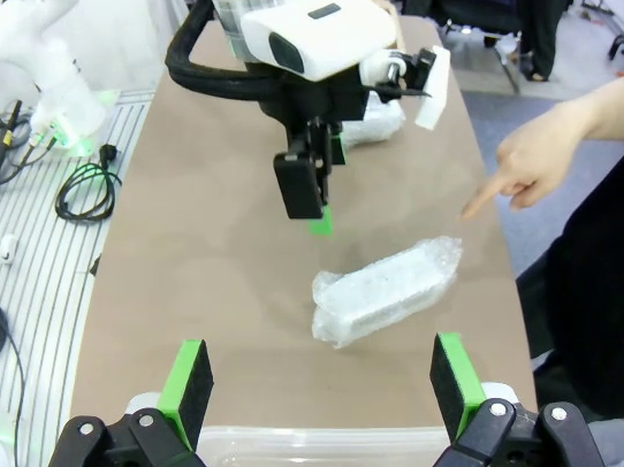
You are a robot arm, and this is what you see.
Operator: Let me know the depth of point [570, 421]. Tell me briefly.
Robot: Approximately 8.2 centimetres.
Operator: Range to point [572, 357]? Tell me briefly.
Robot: Close to 58.0 centimetres.
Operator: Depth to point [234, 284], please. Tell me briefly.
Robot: Around 54.7 centimetres.
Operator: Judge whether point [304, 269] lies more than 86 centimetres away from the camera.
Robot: Nope.
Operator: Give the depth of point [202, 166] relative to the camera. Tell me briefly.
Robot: About 65.9 centimetres from the camera.
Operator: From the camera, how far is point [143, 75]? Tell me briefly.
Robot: Maybe 194.0 centimetres.
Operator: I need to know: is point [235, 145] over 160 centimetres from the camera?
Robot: Nope.
